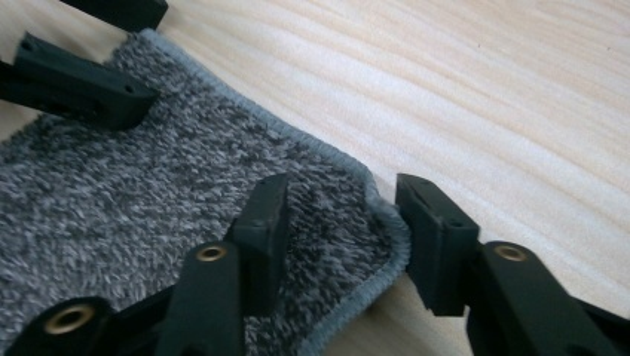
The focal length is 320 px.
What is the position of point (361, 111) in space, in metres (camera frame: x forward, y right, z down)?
(0.130, 0.019, -0.026)

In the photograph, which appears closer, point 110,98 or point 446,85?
point 110,98

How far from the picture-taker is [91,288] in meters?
0.09

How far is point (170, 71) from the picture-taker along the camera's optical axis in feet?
0.41

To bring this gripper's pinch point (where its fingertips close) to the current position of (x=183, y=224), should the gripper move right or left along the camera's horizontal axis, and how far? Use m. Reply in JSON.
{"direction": "left", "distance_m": 0.048}

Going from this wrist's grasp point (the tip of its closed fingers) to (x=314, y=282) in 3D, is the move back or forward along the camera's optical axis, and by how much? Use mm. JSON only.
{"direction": "back", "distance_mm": 24}

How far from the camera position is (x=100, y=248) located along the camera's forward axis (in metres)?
0.10

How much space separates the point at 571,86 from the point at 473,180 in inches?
2.27

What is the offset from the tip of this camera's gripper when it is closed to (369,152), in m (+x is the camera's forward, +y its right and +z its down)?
(0.011, 0.012, -0.016)

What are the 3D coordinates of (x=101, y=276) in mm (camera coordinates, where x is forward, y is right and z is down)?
(93, -62, 29)

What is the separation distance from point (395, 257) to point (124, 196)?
0.09m

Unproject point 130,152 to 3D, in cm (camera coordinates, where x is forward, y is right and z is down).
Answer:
(11.0, -6.3, -0.9)

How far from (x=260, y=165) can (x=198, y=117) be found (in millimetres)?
32

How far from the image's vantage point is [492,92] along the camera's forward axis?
0.13 meters

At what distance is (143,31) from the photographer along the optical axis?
0.474 ft

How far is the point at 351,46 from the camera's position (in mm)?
142

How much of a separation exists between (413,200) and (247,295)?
0.05 metres

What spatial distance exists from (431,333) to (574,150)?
0.08 m

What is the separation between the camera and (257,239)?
0.218 ft

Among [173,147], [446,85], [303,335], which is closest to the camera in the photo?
[303,335]

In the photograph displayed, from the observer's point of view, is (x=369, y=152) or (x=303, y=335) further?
(x=369, y=152)

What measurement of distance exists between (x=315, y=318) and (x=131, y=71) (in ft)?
0.39

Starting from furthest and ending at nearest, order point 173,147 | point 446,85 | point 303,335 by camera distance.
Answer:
point 446,85 > point 173,147 > point 303,335

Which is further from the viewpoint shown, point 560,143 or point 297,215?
point 560,143

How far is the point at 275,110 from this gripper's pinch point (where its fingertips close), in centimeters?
4.7

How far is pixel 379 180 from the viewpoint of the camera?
11.9 cm

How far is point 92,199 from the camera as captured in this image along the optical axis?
4.04 inches
